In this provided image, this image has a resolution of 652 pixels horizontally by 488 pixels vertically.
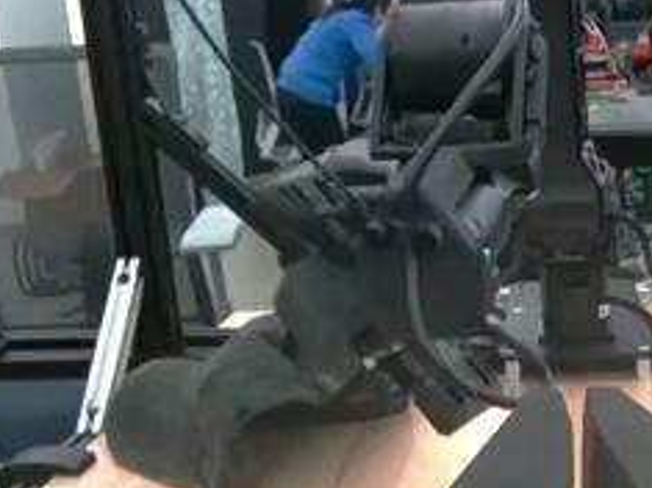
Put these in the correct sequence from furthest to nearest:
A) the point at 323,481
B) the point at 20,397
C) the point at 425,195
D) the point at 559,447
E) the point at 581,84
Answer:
the point at 20,397, the point at 581,84, the point at 323,481, the point at 425,195, the point at 559,447

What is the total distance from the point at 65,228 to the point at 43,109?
0.228 m

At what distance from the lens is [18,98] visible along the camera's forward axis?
1812mm

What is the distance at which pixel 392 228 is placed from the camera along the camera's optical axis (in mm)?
398

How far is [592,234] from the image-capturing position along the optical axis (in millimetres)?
686

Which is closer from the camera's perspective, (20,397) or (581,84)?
(581,84)

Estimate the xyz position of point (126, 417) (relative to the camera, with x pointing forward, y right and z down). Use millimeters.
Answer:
(674, -138, 124)

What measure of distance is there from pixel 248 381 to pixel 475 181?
8.61 inches

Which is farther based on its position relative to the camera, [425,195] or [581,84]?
[581,84]

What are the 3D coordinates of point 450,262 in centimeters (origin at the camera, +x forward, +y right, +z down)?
(39.6, 5.6, 0.8)

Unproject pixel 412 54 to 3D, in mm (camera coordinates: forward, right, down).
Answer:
(441, 44, -93)

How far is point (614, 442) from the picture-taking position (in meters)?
0.086

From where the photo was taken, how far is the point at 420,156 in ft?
1.273

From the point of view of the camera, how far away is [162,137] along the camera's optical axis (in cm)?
76.4

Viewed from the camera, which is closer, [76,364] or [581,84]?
[581,84]

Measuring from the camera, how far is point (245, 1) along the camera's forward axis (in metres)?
4.874

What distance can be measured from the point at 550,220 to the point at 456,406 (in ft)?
0.849

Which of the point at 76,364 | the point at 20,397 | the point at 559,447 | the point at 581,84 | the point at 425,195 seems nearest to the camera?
the point at 559,447

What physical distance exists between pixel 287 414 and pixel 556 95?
31.3 centimetres

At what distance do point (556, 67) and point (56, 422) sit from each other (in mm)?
570

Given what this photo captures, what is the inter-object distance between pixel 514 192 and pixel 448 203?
0.058 meters

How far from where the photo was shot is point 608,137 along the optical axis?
1.264 meters

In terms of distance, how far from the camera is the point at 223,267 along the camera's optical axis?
164.4 centimetres
